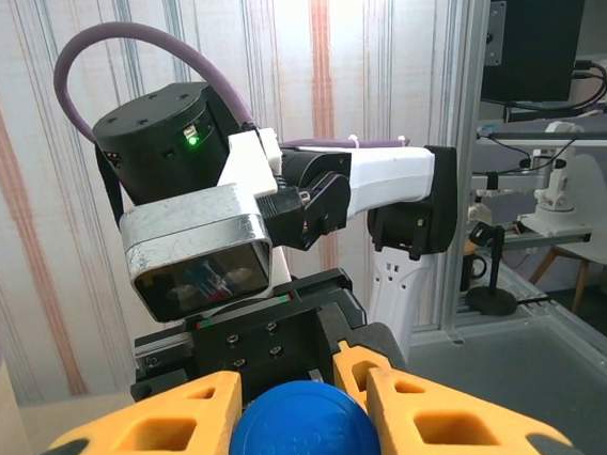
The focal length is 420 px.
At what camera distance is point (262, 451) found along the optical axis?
0.076 meters

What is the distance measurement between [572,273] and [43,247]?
2.396 m

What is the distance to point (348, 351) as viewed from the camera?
15.6 centimetres

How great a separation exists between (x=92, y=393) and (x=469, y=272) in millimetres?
890

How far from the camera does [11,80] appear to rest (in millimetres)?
626

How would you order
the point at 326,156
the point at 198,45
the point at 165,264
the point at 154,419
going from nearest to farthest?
the point at 154,419, the point at 165,264, the point at 326,156, the point at 198,45

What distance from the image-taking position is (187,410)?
72mm

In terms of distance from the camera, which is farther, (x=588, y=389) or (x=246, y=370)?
(x=588, y=389)

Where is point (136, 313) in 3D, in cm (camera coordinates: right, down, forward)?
(-32.1, 16.5, 79.1)

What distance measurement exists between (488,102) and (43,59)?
80.2cm

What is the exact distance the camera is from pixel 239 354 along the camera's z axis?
0.167m

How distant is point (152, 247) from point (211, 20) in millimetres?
626

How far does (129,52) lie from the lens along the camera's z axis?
640 millimetres

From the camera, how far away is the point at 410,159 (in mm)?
421

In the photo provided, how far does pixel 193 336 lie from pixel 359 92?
0.639 m

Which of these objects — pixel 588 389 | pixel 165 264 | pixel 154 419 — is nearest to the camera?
pixel 154 419

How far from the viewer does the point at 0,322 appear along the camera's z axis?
753mm

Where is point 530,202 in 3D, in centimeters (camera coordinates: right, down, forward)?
(70.0, -7.7, 128.6)

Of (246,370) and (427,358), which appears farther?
(427,358)

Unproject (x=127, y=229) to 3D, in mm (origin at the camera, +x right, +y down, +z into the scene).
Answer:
(-53, 0, 124)

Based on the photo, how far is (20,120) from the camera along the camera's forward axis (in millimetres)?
647

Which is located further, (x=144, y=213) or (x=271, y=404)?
(x=144, y=213)

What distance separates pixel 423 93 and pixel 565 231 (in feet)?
2.566
